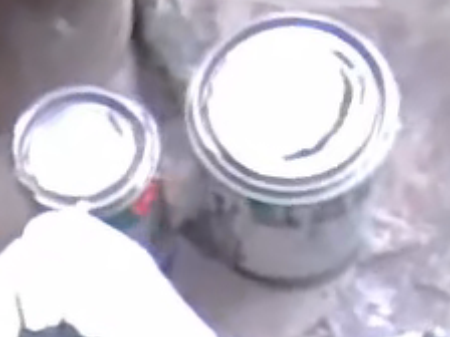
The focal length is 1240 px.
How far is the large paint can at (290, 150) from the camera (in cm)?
67.8
